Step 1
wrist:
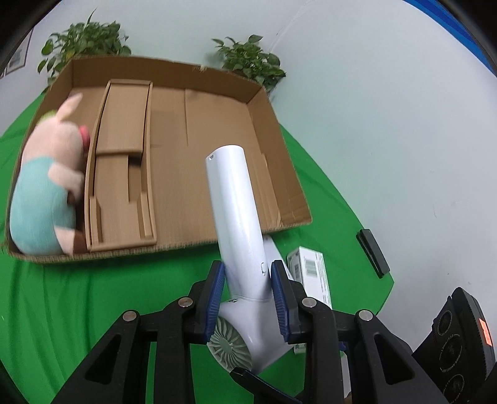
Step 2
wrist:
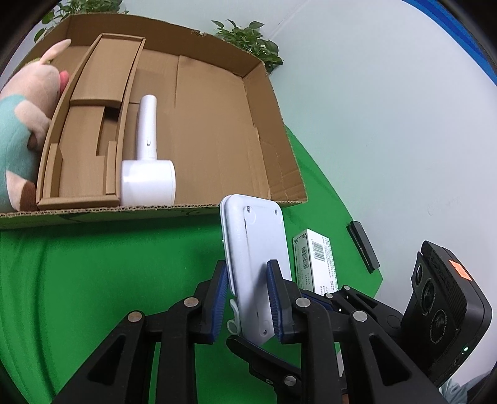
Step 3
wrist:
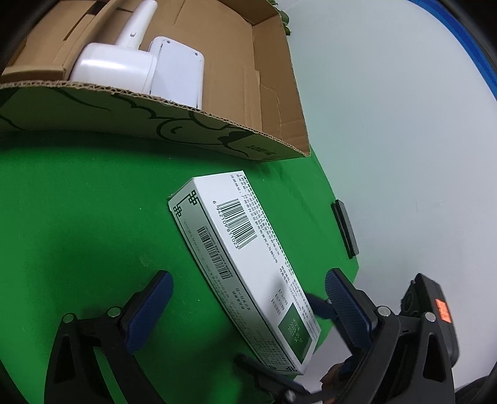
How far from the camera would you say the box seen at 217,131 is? 5.2 in
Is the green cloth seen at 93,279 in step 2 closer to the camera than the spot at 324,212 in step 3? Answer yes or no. yes
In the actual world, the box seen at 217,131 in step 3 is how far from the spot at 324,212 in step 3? 13.3 in
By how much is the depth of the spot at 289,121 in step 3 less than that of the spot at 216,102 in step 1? 4.5 in
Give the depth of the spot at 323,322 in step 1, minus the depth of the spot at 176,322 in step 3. -1.7 in
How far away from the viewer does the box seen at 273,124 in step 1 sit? 14.7 in
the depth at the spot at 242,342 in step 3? 5.5 in
